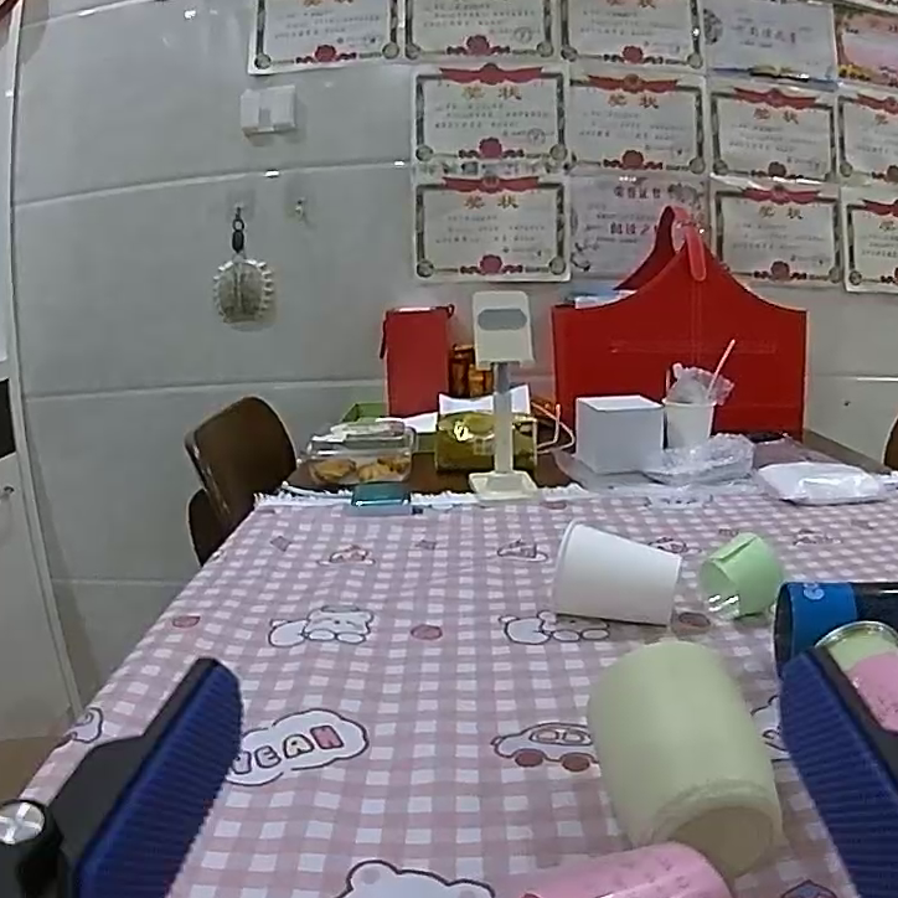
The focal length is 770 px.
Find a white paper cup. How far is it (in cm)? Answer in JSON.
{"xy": [614, 574], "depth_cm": 54.5}
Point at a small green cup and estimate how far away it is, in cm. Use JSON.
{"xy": [741, 574], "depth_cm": 53.9}
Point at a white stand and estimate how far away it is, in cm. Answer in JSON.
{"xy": [502, 423], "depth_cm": 89.3}
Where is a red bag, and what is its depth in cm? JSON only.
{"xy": [615, 352], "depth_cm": 118.7}
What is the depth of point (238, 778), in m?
0.37
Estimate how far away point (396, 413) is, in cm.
122.9
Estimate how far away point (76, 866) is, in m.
0.07
